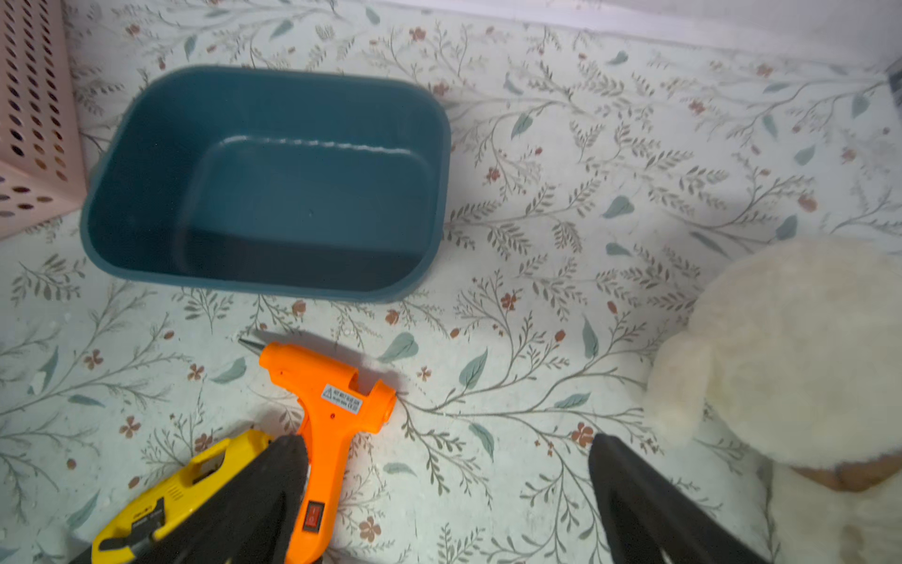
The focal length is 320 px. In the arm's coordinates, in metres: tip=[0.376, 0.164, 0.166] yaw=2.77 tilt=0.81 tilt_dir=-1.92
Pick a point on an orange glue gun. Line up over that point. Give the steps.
Orange glue gun: at (343, 412)
Going straight down, the gripper lands at: (452, 422)
Offset right in the image ~ -0.077 m
Offset up in the image ~ 0.007 m
Image right, in the arm's axes = (cos(yaw), sin(yaw)) = (cos(2.77), sin(2.77)) = (-0.932, 0.363)
Image up, in the arm's axes = (-sin(yaw), cos(yaw)) = (-0.363, -0.932)
Move = offset right * image right + offset up * image up = -0.077 * (-0.932, 0.363) + 0.007 * (-0.363, -0.932) = (0.069, -0.034) m
Goal = tip + move = (0.376, 0.164) + (0.069, -0.034) = (0.445, 0.130) m
Length of the move = sqrt(0.069**2 + (-0.034)**2) = 0.077 m
Lined up already (within 0.02 m)? 0.077 >= 0.02, so no
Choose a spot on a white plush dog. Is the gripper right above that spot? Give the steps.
White plush dog: at (787, 349)
Going straight down, the gripper lands at: (452, 422)
Offset right in the image ~ 0.178 m
Offset up in the image ~ 0.041 m
Image right, in the arm's axes = (cos(yaw), sin(yaw)) = (cos(2.77), sin(2.77)) = (-0.932, 0.363)
Image up, in the arm's axes = (-sin(yaw), cos(yaw)) = (-0.363, -0.932)
Move = offset right * image right + offset up * image up = 0.178 * (-0.932, 0.363) + 0.041 * (-0.363, -0.932) = (-0.181, 0.026) m
Goal = tip + move = (0.376, 0.164) + (-0.181, 0.026) = (0.195, 0.190) m
Length of the move = sqrt((-0.181)**2 + 0.026**2) = 0.183 m
Lined up (within 0.02 m)? 0.183 >= 0.02, so no
